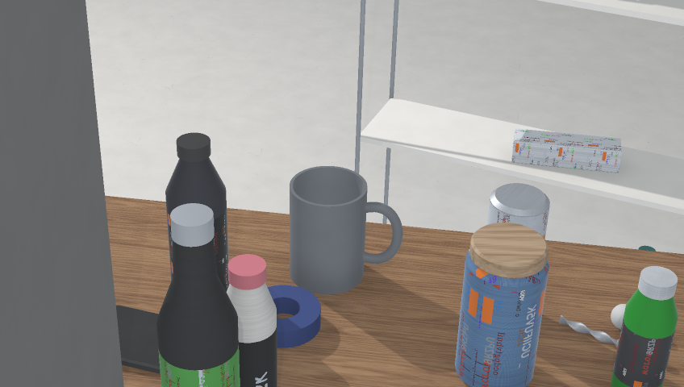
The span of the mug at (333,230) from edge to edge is 10.7 centimeters.
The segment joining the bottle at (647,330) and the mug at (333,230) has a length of 29.8 centimeters.
